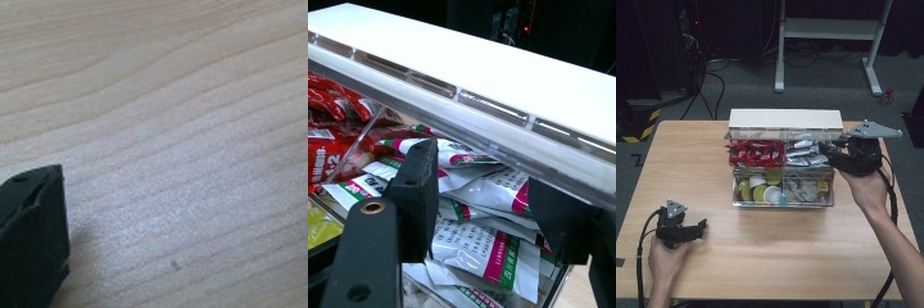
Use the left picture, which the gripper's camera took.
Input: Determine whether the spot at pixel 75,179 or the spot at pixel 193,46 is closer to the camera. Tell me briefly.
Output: The spot at pixel 75,179, it seems.
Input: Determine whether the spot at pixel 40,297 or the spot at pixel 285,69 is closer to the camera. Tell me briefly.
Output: The spot at pixel 40,297, it seems.
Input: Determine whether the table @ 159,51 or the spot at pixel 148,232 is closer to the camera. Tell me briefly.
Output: The spot at pixel 148,232, it seems.
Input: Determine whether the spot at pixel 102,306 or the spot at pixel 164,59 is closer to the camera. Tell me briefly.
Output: The spot at pixel 102,306, it seems.
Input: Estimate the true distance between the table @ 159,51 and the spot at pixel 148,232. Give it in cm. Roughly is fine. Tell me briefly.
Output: Looks like 6 centimeters.
